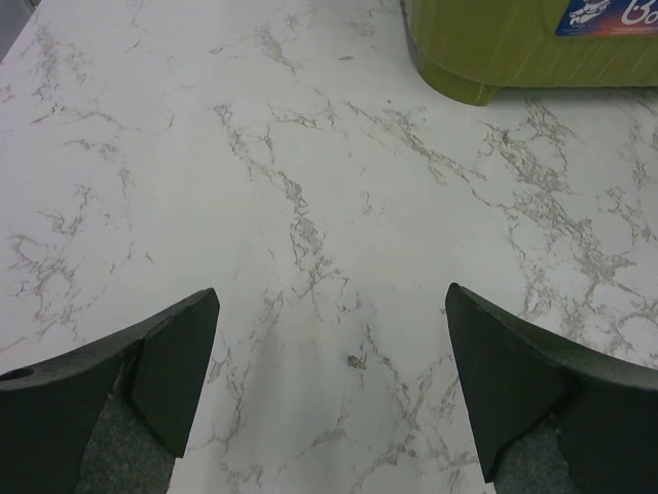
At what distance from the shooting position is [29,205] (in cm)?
26.1

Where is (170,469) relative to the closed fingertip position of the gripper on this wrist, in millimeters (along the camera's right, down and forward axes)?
(-43, 42, -41)

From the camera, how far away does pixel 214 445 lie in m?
0.190

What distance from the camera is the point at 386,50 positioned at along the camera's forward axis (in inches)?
13.31

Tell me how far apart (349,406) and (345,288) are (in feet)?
0.207

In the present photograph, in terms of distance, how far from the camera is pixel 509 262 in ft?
0.777

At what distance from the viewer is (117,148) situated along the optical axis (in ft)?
0.938

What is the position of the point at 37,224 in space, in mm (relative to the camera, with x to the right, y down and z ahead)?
(-189, -15, 254)

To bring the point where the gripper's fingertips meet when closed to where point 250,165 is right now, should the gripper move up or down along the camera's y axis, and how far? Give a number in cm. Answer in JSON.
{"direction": "up", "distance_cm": 7.5}

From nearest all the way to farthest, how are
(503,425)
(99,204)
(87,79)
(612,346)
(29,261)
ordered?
(503,425) < (612,346) < (29,261) < (99,204) < (87,79)

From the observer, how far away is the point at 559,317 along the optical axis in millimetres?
220

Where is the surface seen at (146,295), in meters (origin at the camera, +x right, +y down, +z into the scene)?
(-0.107, 0.027, 0.229)

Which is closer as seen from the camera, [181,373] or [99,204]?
[181,373]

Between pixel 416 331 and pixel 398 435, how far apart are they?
53 millimetres

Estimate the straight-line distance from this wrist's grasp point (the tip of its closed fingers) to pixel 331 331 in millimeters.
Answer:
73

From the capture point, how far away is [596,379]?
2.71 inches

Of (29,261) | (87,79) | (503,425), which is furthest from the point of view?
(87,79)

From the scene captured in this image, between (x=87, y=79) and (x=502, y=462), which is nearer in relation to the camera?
(x=502, y=462)

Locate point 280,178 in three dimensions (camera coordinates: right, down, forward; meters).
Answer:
(-0.037, -0.047, 0.270)

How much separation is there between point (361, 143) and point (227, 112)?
0.105m

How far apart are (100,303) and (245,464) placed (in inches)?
4.80

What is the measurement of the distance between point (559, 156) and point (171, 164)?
0.270 metres

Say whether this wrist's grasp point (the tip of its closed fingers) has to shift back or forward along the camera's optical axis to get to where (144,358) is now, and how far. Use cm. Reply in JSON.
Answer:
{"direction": "back", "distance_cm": 5.6}

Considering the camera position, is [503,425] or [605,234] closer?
[503,425]

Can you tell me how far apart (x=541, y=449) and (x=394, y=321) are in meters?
0.137

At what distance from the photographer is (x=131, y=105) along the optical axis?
12.12 inches

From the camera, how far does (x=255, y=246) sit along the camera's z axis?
24.4 centimetres
